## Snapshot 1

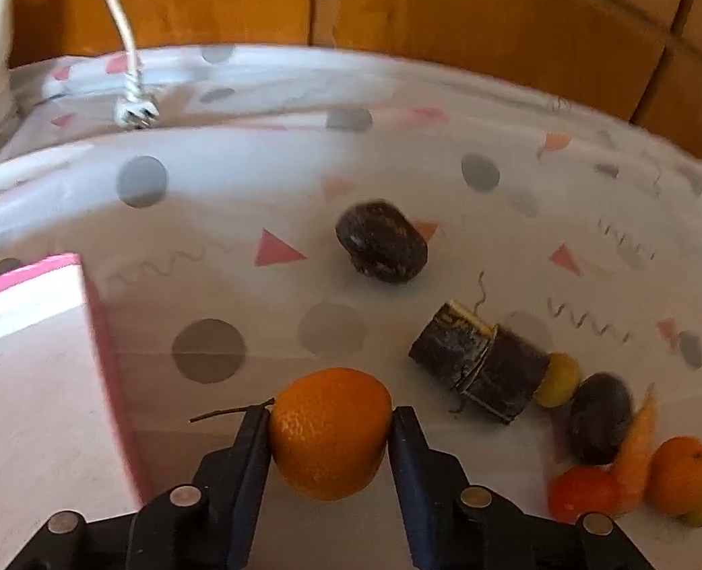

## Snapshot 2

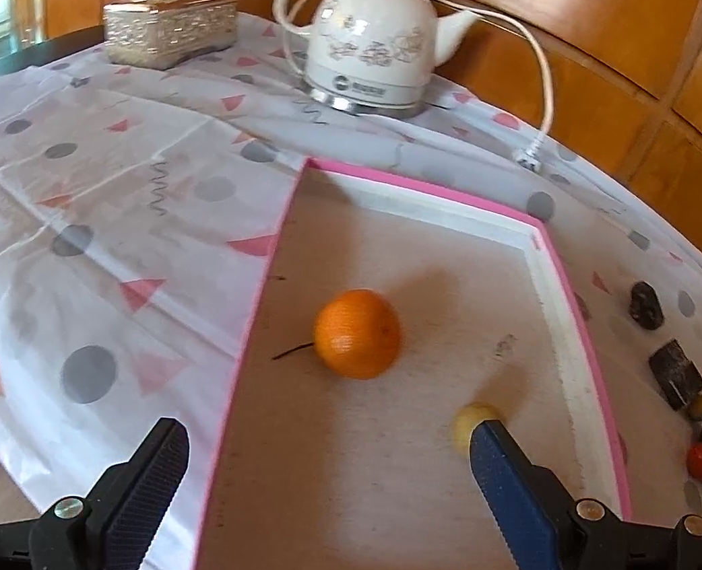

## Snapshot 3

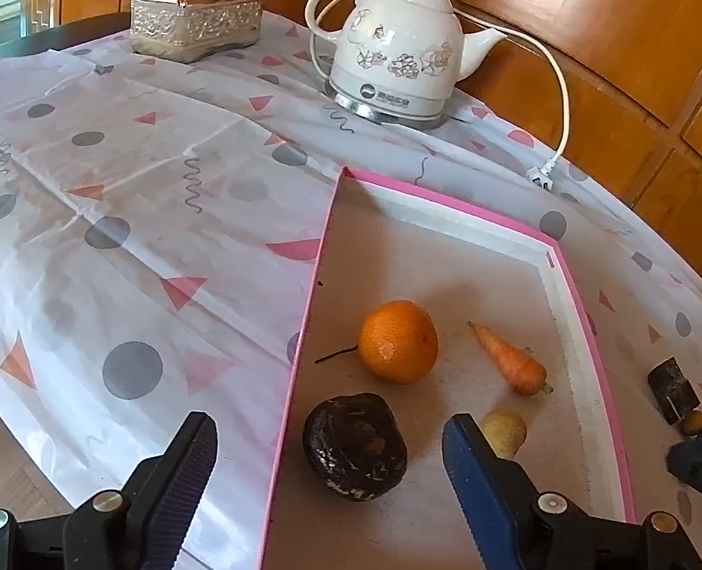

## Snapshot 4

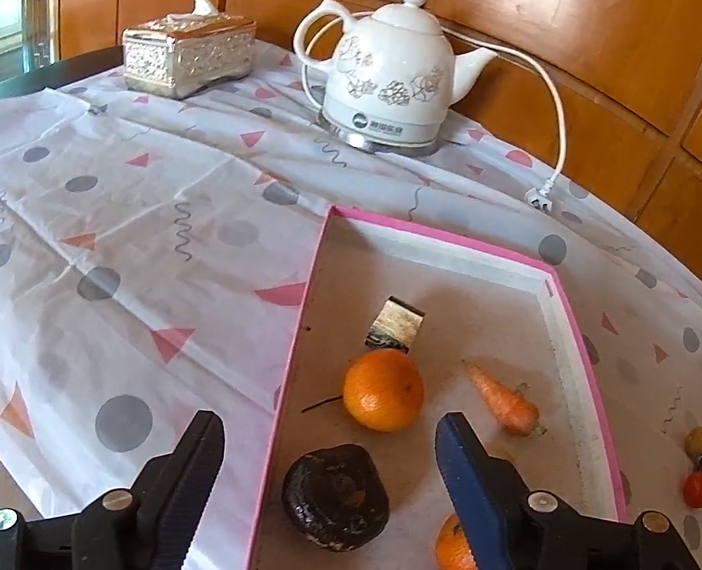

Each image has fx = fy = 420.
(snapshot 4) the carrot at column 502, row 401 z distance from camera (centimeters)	21.4
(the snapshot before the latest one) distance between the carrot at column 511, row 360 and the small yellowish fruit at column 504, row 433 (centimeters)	5.4
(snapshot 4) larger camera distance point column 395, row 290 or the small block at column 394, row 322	point column 395, row 290
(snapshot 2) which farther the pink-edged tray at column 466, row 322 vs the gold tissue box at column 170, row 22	gold tissue box
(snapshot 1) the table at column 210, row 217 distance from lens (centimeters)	20.8
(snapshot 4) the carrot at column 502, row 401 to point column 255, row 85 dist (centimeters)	51.7
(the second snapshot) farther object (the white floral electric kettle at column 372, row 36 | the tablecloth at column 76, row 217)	white floral electric kettle
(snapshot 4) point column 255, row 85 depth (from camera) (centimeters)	52.9
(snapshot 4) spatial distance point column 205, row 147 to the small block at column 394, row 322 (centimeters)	26.0
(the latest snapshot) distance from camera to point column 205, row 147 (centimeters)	35.8
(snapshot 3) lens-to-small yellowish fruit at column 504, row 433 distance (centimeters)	17.8
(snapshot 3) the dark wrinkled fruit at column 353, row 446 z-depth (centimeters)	14.8
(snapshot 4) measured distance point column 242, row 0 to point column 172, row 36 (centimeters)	26.4
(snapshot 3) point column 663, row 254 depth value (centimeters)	44.8
